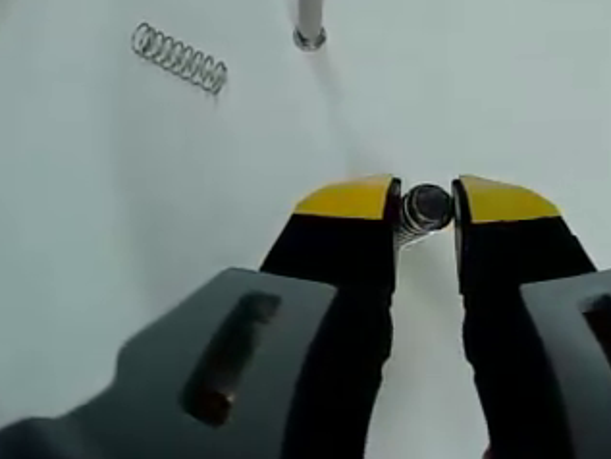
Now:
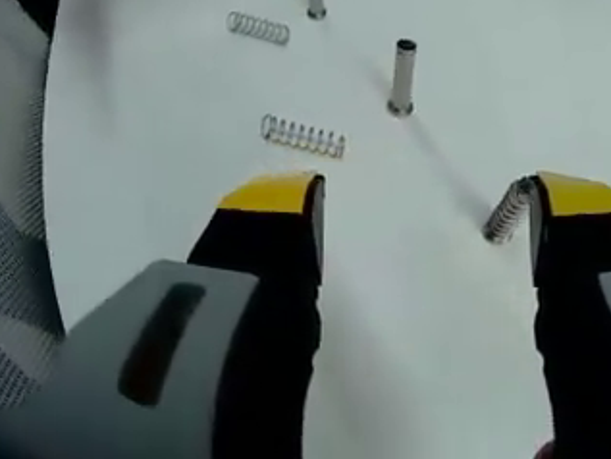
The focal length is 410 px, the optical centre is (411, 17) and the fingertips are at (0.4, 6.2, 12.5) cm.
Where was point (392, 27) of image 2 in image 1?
out of view
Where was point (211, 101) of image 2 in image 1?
[97, 0]
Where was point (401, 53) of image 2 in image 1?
out of view
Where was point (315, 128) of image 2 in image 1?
[193, 48]
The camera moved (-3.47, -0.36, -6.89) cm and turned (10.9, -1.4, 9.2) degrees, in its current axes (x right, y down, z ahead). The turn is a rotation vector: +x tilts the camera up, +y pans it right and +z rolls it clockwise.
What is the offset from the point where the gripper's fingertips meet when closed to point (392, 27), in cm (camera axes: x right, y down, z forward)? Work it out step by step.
Same point in image 1: out of view, so can't triangulate
Depth by eye ≈ 35.0 cm
Right of the camera = (x - centre x) * depth / focal length = (392 - 411) * 35.0 / 410 = -1.6 cm
Down from the camera = (y - centre y) * depth / focal length = (27 - 17) * 35.0 / 410 = 0.9 cm
Offset = (right, down, depth) - fingertips = (-1.6, 0.9, 35.0) - (0.4, 6.2, 12.5) = (-2.0, -5.3, 22.5) cm
Between the fingers? no
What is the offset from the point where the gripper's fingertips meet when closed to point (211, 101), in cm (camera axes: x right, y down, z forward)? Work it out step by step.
Same point in image 1: (97, 0)
Lens distortion: too large to triangulate
Depth by eye ≈ 25.7 cm
Right of the camera ≈ -14.0 cm
Down from the camera ≈ 5.9 cm
Offset = (right, down, depth) - fingertips = (-14.0, 5.9, 25.7) - (0.4, 6.2, 12.5) = (-14.4, -0.3, 13.2) cm
Between the fingers? no
